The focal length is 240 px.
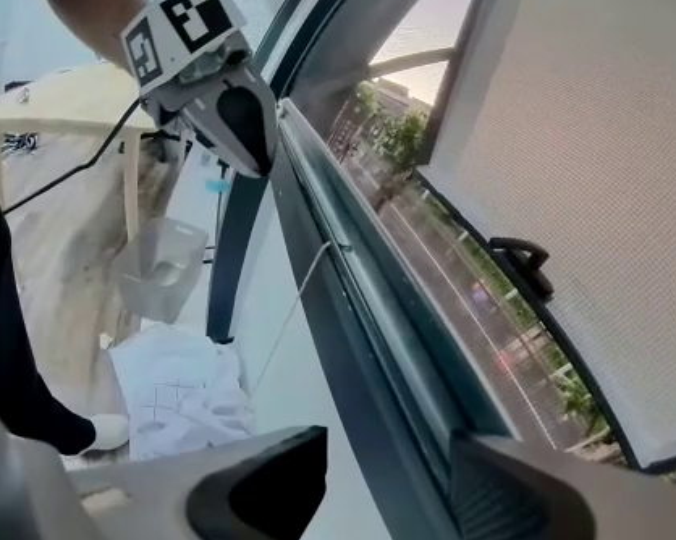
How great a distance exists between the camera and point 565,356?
0.269 meters

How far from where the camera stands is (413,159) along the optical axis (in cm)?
59.2

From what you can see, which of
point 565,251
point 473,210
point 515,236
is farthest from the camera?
point 473,210

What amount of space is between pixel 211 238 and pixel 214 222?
16.4 centimetres

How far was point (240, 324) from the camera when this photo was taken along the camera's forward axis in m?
0.819

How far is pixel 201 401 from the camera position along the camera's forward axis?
600mm

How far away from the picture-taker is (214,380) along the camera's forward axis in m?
0.662

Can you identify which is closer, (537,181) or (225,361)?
(537,181)

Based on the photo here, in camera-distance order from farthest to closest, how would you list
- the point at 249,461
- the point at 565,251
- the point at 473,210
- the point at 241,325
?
the point at 241,325
the point at 473,210
the point at 565,251
the point at 249,461

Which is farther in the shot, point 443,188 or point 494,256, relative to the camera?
point 443,188

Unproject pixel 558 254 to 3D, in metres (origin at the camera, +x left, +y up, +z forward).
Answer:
(-0.353, 0.039, 0.299)

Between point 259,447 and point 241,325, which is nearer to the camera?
point 259,447

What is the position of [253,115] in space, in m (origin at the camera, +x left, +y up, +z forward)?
(0.095, 0.166, 0.248)

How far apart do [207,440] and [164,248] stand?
0.824 meters

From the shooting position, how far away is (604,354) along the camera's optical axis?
0.215 m

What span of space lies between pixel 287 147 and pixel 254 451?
1.214ft

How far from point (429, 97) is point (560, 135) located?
1.062 feet

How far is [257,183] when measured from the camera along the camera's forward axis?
22.33 inches

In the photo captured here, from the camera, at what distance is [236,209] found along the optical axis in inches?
23.65

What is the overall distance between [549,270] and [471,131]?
0.335m

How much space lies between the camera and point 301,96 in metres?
0.433

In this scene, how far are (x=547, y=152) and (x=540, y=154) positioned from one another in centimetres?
1.2

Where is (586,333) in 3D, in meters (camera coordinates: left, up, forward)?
(-0.378, -0.086, 0.247)
